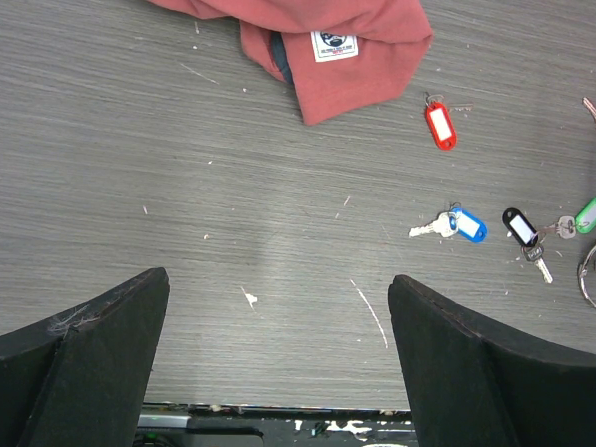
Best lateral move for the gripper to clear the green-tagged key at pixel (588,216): left.
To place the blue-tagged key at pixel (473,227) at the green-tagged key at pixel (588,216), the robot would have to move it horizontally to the right in the image.
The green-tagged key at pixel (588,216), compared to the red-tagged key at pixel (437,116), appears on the right side in the image.
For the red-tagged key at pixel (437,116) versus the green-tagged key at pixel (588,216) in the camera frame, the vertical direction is up.
